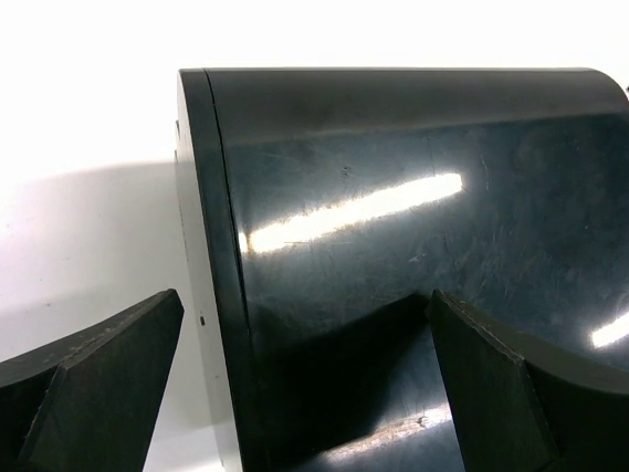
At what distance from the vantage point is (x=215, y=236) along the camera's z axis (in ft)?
0.446

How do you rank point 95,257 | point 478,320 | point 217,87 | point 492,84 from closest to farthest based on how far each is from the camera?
point 478,320 < point 217,87 < point 492,84 < point 95,257

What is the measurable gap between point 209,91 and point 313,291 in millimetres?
74

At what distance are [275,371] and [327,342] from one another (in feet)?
0.064

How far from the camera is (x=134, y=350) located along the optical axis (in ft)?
0.370

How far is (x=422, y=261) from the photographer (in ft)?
0.507

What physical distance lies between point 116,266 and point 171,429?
0.118 meters

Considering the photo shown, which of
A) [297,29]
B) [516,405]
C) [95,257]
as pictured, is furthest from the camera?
[297,29]

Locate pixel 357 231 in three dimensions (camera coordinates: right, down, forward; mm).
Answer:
(15, -1, 148)

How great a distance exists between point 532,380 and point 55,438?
90 millimetres

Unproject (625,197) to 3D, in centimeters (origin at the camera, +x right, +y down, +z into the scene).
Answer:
(13.4, -1.7, 18.3)

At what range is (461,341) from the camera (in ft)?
0.387

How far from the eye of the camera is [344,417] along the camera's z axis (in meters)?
0.144

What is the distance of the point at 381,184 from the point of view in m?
0.151

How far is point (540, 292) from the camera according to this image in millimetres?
168

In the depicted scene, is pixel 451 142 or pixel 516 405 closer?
pixel 516 405

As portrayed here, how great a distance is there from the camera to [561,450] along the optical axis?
7.0 centimetres

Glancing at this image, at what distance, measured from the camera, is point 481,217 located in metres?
0.162

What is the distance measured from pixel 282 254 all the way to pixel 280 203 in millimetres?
17

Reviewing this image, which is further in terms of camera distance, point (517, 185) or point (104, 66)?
point (104, 66)

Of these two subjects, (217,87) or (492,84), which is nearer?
(217,87)

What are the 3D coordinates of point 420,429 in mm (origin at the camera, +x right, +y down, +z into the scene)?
(38, 69, 152)

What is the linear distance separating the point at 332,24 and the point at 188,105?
248mm
